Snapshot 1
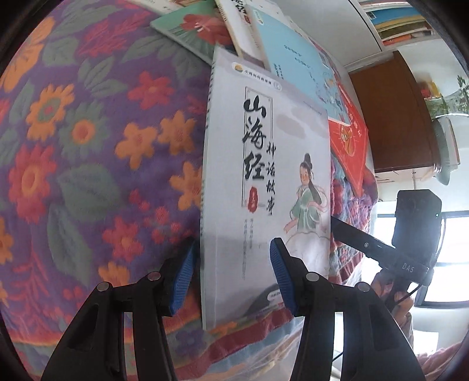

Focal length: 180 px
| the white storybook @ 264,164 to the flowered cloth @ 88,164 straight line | 0.127 m |
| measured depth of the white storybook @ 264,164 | 0.141 m |
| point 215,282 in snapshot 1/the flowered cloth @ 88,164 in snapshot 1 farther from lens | Point 215,282 in snapshot 1 |
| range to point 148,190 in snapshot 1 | 0.102 m |
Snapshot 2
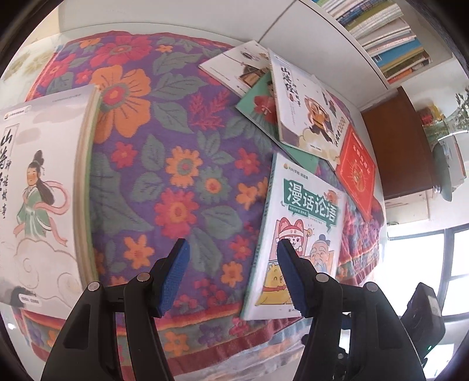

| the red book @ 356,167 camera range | 0.356 m |
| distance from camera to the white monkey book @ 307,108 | 0.292 m |
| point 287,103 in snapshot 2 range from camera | 0.261 m |
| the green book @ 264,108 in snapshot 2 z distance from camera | 0.245 m |
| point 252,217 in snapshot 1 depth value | 0.135 m |
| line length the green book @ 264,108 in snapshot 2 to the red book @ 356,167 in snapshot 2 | 0.281 m |
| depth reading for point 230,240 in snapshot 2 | 0.190 m |
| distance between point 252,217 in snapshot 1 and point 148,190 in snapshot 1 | 0.076 m |
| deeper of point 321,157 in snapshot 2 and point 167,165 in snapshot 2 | Point 321,157 in snapshot 2 |
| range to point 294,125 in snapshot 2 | 0.259 m |
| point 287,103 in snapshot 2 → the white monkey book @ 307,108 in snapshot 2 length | 0.062 m |
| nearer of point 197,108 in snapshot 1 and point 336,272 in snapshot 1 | Point 197,108 in snapshot 1 |
